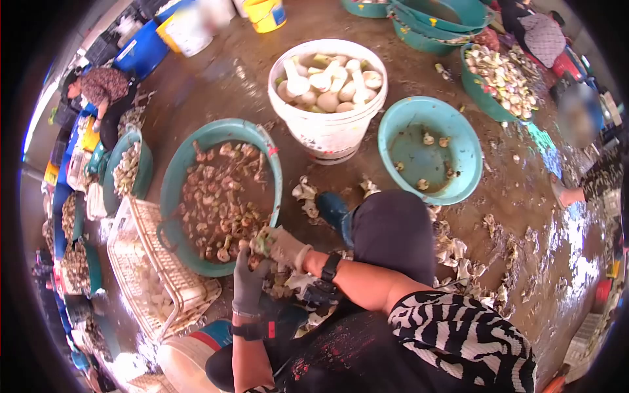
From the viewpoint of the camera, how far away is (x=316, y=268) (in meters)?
0.368

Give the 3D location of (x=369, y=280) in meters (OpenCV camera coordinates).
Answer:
(0.069, 0.134, 0.322)

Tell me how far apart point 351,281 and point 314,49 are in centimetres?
61.4

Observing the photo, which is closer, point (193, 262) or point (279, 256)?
point (279, 256)

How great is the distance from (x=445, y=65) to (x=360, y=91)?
2.726ft

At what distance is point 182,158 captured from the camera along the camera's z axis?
0.633m

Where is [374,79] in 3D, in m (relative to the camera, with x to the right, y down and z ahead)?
(0.114, -0.305, 0.430)

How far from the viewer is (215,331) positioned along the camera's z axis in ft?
2.153

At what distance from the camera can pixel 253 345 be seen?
0.306m

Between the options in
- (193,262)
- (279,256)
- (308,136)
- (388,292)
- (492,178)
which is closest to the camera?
(388,292)

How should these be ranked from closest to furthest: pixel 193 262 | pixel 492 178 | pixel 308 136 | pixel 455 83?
pixel 308 136 < pixel 193 262 < pixel 492 178 < pixel 455 83

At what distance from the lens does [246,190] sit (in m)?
0.654

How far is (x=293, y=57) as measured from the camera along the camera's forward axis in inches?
18.31

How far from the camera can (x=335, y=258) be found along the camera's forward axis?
0.373 metres

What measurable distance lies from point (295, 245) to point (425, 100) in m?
0.699

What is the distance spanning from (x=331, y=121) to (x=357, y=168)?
0.335 meters

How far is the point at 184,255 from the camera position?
0.598 metres

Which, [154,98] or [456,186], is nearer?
[456,186]

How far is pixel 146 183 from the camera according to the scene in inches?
30.57

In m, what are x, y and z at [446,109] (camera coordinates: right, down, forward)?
(0.460, -0.359, 0.632)

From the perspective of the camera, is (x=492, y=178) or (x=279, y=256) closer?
(x=279, y=256)

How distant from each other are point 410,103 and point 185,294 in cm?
105.1

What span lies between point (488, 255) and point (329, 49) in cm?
97.9
